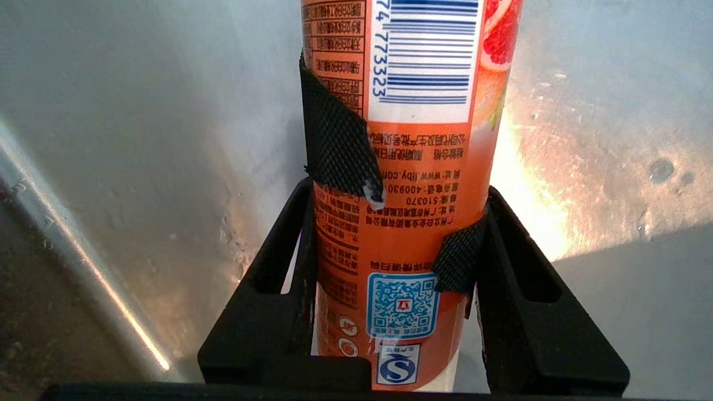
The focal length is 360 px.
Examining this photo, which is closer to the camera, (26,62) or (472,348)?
(26,62)

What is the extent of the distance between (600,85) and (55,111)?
0.207 metres

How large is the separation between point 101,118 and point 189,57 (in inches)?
1.61

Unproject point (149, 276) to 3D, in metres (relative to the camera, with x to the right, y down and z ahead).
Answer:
(-0.091, 0.032, 0.159)

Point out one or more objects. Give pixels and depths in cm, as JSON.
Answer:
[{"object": "bottle", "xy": [412, 139], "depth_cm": 7.7}]

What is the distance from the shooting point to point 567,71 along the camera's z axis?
0.454 feet

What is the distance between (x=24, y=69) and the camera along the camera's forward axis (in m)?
0.125

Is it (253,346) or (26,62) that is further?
(26,62)

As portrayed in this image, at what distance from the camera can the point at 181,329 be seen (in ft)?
0.555

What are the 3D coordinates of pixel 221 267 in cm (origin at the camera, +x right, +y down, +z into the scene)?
(-6.0, 2.8, 16.0)

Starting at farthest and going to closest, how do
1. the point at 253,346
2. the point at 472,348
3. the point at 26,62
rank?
the point at 472,348 → the point at 26,62 → the point at 253,346

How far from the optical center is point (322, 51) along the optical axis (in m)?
0.079

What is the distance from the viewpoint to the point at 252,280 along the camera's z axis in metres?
0.086

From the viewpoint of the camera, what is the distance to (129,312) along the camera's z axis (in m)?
0.164

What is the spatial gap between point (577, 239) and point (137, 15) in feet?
0.643

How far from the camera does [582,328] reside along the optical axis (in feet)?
0.237

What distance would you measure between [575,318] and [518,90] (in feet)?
0.320

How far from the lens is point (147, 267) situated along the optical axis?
0.157 metres
